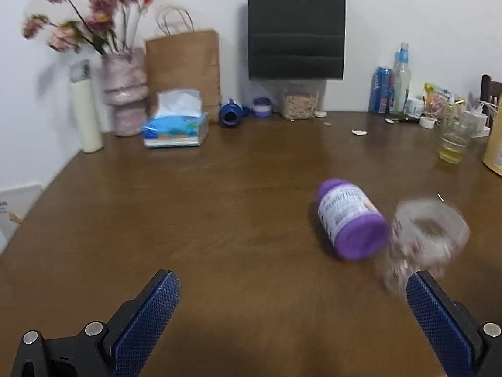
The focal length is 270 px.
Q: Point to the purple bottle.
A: x=348, y=223
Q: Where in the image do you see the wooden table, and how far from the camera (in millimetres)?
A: x=216, y=221, 348 millimetres
